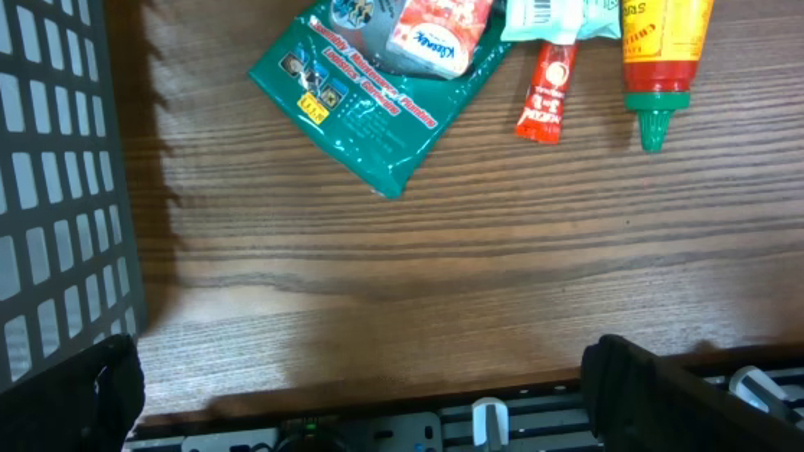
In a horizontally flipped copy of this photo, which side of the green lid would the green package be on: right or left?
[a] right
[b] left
a
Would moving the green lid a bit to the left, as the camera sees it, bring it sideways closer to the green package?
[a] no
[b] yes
b
